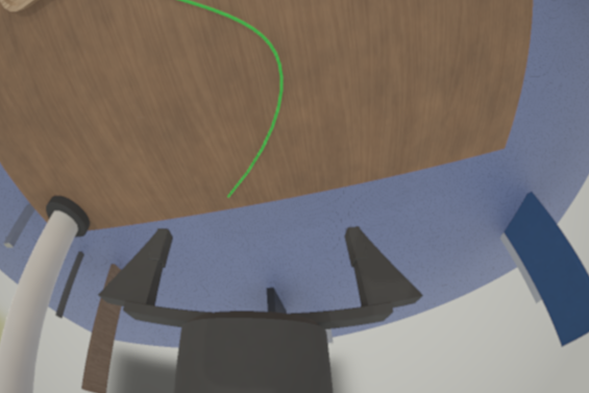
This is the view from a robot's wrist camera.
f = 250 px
Q1. In the left-right direction, how far is the spot at (167,98) from the fingers?
A1. That's 3.9 inches to the left.

Q2. With 8.9 inches more along my pointing direction, would I still be short of the spot at (299,93)? Answer yes or no.
A2. No

Q3. Identify whether the spot at (299,93) is left or right of the gripper in the image.
A3. I'd say right.

Q4. How far must the end effector move forward until its tips are level with the spot at (167,98)?
A4. 6.0 inches more.

